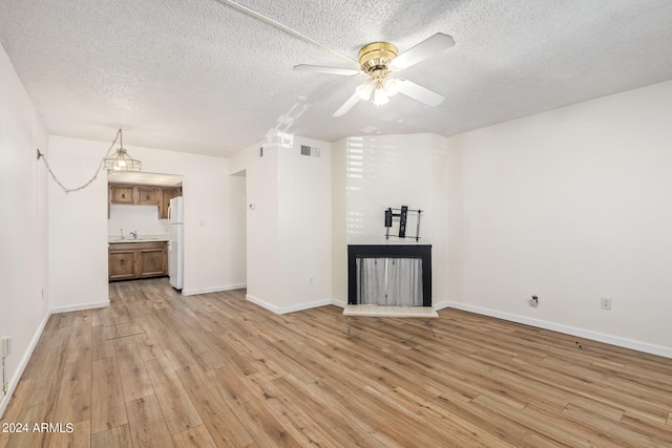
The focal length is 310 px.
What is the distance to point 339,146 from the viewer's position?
4727mm

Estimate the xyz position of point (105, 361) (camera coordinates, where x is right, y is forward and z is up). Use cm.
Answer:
(-209, 282, -125)

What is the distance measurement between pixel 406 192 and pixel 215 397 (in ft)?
11.0

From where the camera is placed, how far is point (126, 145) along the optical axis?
4.86 m

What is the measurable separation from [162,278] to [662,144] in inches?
333

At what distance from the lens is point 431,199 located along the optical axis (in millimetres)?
4387

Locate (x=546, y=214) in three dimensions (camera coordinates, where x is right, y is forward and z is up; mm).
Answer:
(2453, 3613, 110)

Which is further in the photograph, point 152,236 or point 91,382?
point 152,236

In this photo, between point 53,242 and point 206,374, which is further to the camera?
point 53,242

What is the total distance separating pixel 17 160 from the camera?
259 centimetres

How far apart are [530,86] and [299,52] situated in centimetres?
218

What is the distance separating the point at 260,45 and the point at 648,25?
2.56 metres

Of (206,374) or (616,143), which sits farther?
(616,143)

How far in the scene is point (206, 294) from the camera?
5.53 metres

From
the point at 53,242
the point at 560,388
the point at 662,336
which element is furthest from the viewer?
the point at 53,242

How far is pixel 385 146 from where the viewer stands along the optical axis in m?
4.48

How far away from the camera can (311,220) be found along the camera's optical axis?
4691 mm

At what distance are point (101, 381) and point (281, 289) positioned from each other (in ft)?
7.35

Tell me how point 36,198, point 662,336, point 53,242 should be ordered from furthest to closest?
point 53,242
point 36,198
point 662,336

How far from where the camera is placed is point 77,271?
453 centimetres

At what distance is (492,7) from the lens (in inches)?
71.9

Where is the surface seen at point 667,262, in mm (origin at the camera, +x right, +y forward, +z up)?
(3059, 2863, -359)

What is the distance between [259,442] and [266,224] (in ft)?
10.3
